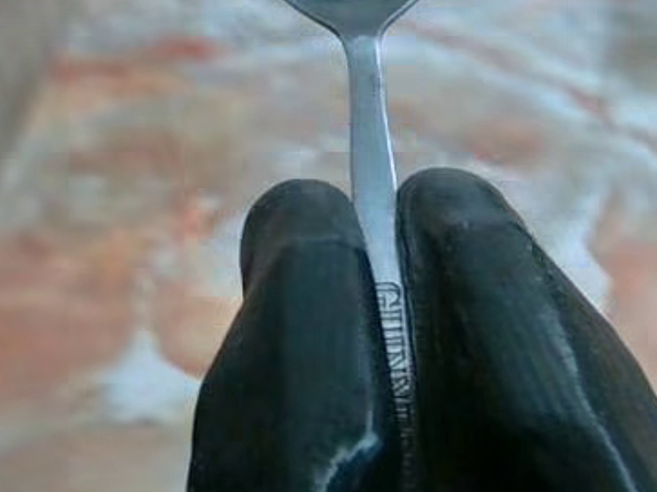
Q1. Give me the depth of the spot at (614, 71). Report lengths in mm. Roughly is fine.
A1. 389

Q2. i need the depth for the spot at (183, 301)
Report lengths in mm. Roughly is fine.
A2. 233

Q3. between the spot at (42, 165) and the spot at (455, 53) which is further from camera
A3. spot at (455, 53)

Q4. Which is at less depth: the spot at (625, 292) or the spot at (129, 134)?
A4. spot at (625, 292)

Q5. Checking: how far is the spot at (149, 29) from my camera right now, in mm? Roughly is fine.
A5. 488

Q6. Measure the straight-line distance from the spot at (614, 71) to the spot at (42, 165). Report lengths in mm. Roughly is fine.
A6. 293

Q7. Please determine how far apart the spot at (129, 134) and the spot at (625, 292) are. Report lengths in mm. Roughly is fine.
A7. 231

